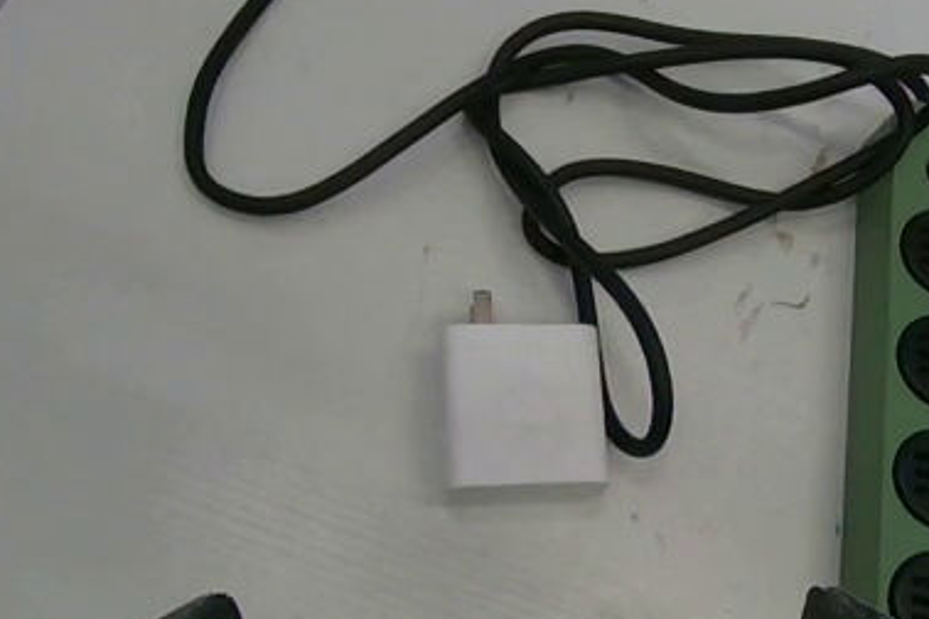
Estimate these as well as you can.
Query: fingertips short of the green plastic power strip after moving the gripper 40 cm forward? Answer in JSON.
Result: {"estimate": false}
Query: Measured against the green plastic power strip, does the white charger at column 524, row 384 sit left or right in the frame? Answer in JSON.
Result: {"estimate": "left"}
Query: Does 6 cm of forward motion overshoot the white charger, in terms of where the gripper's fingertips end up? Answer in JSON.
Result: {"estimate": false}
